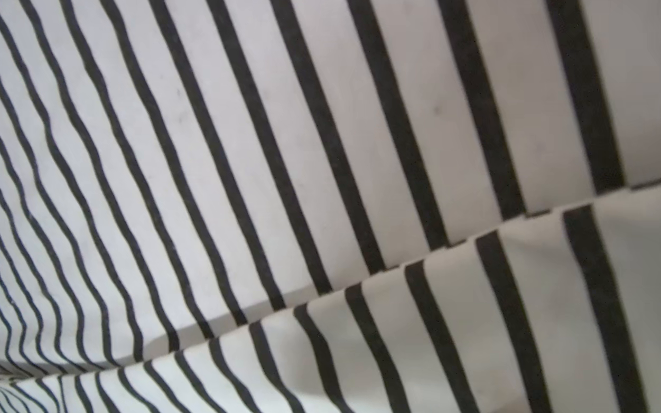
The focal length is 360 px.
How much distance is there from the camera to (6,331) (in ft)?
0.684

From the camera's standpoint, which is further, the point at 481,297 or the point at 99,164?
the point at 99,164

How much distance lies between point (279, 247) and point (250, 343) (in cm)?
3.5

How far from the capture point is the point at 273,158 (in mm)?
105

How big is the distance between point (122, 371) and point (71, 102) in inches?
4.07

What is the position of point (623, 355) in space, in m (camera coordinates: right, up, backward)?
(0.064, -0.030, -0.068)

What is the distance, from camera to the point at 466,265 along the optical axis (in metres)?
0.081

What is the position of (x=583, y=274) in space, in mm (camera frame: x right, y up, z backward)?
(54, -14, -69)

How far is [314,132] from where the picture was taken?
0.319 ft

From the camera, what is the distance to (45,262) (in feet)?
0.567

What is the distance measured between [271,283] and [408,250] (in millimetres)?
47

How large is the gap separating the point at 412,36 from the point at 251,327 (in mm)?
93

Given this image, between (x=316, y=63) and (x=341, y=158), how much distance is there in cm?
2.2

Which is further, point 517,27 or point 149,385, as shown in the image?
point 149,385

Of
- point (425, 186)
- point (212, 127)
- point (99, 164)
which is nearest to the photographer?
point (425, 186)

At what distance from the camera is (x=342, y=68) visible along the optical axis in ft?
0.297

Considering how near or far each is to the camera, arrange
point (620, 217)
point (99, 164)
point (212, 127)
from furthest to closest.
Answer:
point (99, 164) → point (212, 127) → point (620, 217)

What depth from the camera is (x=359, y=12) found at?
8.6cm

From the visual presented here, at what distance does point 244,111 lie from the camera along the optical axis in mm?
106

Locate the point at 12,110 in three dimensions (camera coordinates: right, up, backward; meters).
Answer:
(-0.122, 0.034, -0.158)

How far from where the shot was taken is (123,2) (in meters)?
0.120

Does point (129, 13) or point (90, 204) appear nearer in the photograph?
point (129, 13)

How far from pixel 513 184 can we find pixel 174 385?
14.5cm
